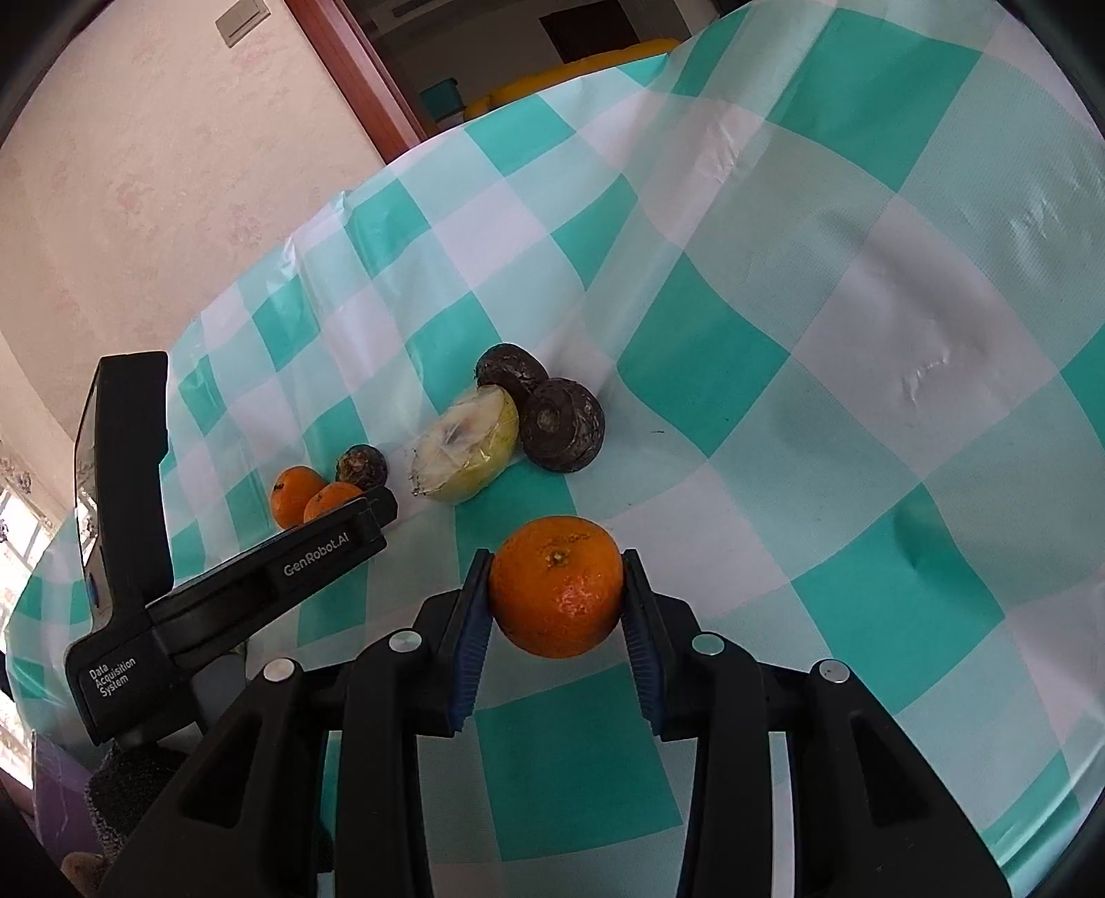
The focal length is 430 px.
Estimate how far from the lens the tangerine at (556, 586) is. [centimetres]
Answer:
9.7 cm
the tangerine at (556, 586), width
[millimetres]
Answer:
34 mm
